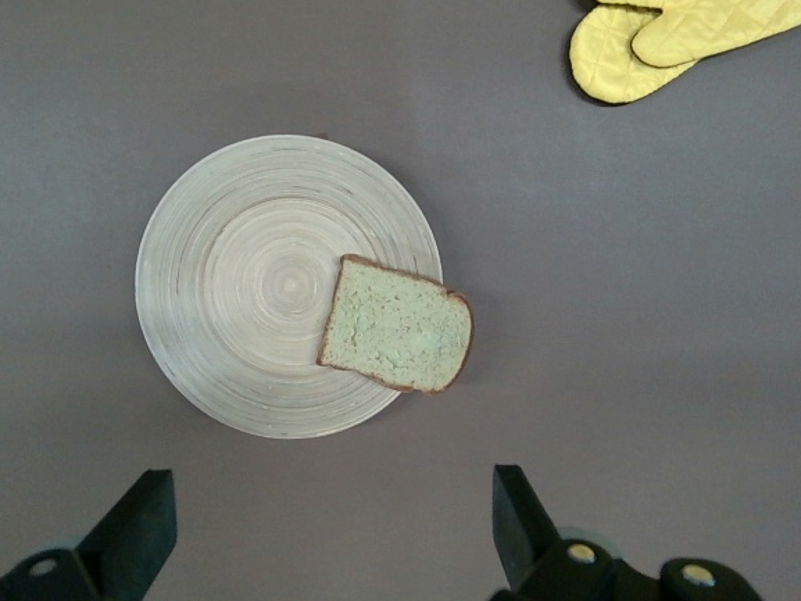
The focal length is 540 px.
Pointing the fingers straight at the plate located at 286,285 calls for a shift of 7.8 centimeters to the left and 1.6 centimeters up.
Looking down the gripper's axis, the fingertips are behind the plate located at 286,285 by 39.9 centimeters.
